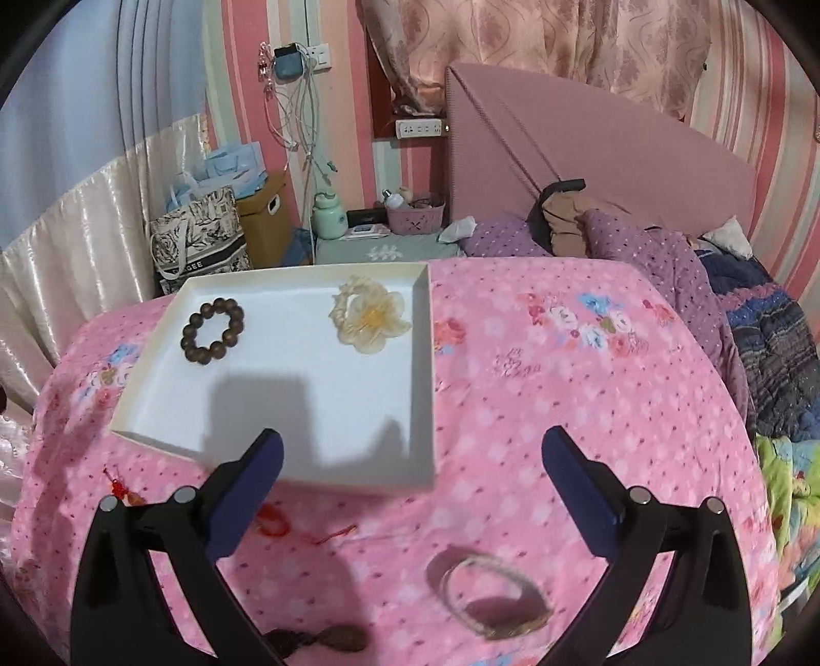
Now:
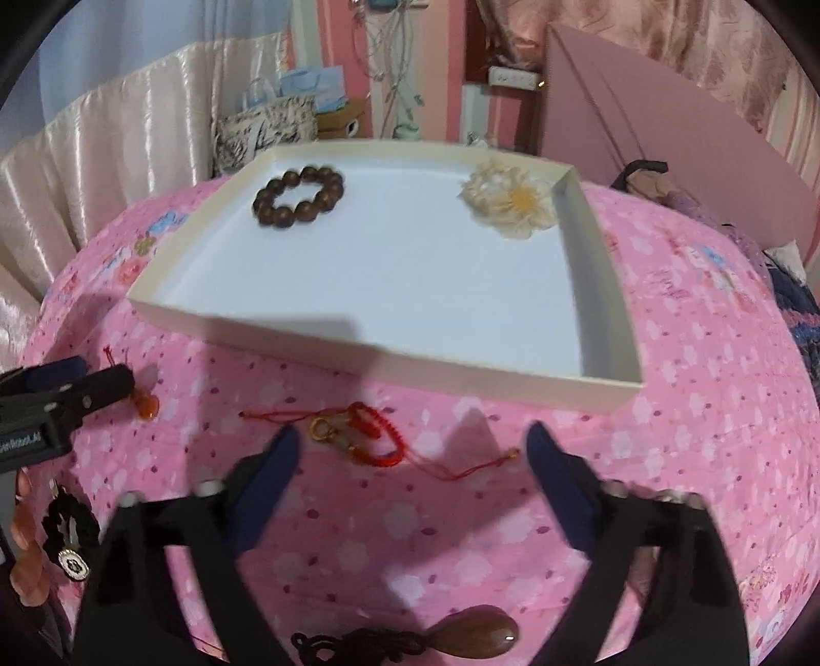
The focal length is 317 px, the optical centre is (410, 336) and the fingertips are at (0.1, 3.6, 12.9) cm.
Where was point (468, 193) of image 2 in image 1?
[335, 314]
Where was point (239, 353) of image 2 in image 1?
[190, 468]
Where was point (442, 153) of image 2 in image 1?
[315, 275]
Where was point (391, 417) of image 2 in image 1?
[280, 507]
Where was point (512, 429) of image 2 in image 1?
[353, 511]
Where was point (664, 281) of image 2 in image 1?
[512, 361]
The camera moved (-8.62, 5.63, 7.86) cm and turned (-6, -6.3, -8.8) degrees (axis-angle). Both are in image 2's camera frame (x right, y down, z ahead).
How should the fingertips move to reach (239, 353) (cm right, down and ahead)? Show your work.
In image 1: (190, 468)
Lens distortion: too large to triangulate
Depth by eye ≈ 17.2 cm
Right of the camera ≈ -10.4 cm
Down from the camera ≈ 1.1 cm
From the fingertips = (right, down, depth) - fingertips = (-10.4, 1.1, 17.2) - (0.1, 3.6, 12.9) = (-10.5, -2.5, 4.3) cm
Is that point where the fingertips would close? no
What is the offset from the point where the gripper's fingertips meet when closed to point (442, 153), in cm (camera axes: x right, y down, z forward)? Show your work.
In image 1: (315, 275)
Lens distortion: too large to triangulate
Depth by eye ≈ 27.3 cm
Right of the camera ≈ 3.1 cm
Down from the camera ≈ -17.9 cm
From the fingertips = (right, down, depth) - fingertips = (3.1, -17.9, 27.3) - (0.1, 3.6, 12.9) = (3.0, -21.5, 14.4) cm
Is that point where the fingertips would close? no
